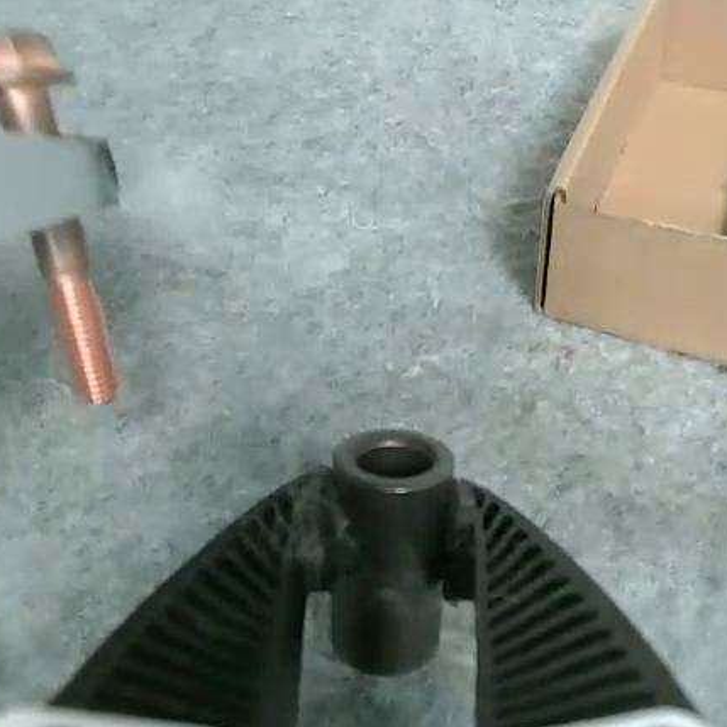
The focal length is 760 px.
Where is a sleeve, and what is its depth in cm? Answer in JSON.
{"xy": [388, 543], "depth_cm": 10.9}
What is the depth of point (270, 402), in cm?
23.1
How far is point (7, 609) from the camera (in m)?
0.190
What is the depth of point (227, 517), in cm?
20.5
